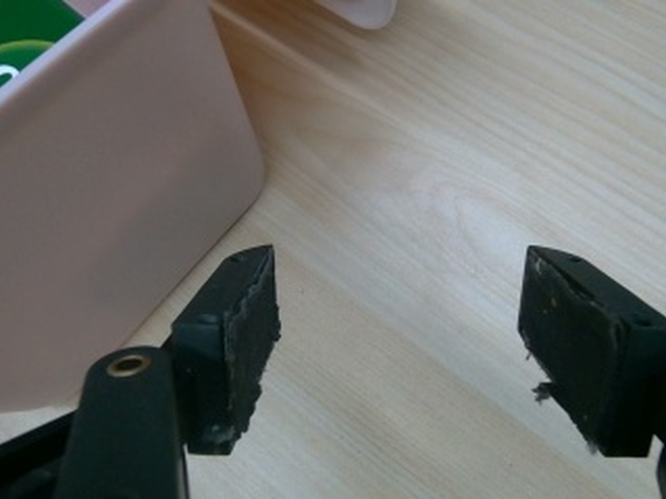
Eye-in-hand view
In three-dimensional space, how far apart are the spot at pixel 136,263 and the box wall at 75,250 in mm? 31mm
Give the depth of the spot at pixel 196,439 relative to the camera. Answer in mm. 74mm
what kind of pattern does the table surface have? light wood grain
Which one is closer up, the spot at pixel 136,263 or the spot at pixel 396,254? the spot at pixel 136,263
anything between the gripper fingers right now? no, nothing held
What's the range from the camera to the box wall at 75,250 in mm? 137mm
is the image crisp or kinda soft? a bit soft and grainy
